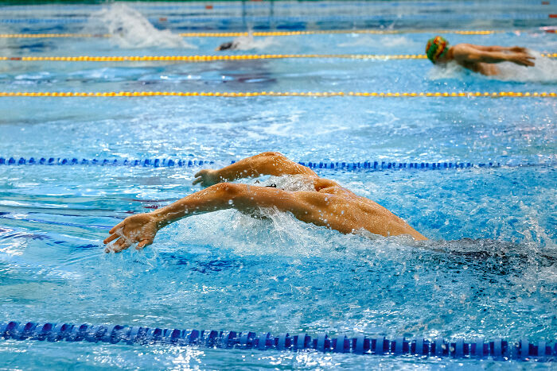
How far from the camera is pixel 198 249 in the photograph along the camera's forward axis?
19.1 feet

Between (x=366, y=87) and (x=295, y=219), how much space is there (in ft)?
24.1

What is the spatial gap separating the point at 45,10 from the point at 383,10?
6.88 meters

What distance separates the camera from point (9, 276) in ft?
18.2

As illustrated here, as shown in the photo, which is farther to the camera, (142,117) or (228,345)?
(142,117)

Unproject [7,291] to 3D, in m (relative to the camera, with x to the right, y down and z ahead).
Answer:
(-1.16, 0.46, 5.29)

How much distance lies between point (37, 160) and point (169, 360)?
4.57m

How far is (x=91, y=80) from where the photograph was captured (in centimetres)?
1366

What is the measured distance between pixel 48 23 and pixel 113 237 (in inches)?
708

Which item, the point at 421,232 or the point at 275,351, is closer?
the point at 275,351

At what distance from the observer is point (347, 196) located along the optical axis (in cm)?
536

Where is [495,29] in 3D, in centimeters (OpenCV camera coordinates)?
(329, -236, 1864)

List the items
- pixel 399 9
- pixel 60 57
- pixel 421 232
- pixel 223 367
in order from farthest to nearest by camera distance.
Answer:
pixel 399 9 > pixel 60 57 > pixel 421 232 > pixel 223 367

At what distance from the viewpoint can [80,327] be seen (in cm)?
467

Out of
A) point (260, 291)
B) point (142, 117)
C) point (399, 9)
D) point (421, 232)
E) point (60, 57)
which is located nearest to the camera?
point (260, 291)

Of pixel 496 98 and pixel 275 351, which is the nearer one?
pixel 275 351

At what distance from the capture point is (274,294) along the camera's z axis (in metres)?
5.11

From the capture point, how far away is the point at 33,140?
31.6 ft

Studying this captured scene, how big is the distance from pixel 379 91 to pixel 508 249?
6.96 metres

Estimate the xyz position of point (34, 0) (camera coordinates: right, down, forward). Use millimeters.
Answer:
(-5252, -3993, 26484)

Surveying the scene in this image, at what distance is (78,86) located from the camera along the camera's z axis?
13117 mm

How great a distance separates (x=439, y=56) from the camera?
41.6 feet

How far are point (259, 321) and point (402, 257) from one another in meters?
0.83
